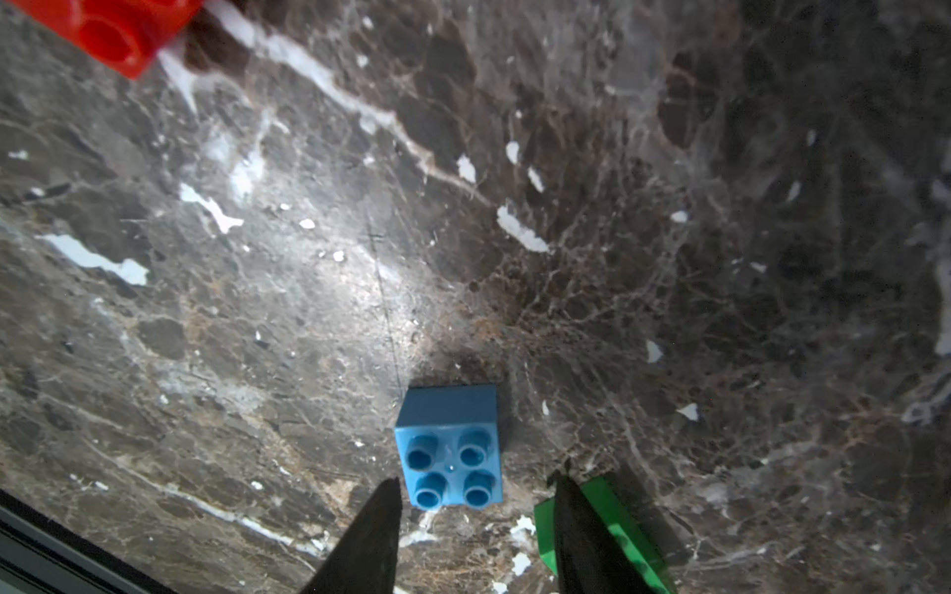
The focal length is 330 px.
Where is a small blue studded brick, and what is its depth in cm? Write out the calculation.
Pixel: (448, 447)
Opposite edges: (398, 450), (500, 445)
Apparent size = √((500 − 398)² + (450 − 445)²) = 102 px
Real size ≈ 3.2 cm
Depth = focal length × real size ÷ apparent size = 330 × 3.2 ÷ 102 = 10.4 cm
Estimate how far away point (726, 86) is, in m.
0.082
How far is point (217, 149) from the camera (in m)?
0.093
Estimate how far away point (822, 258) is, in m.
0.097
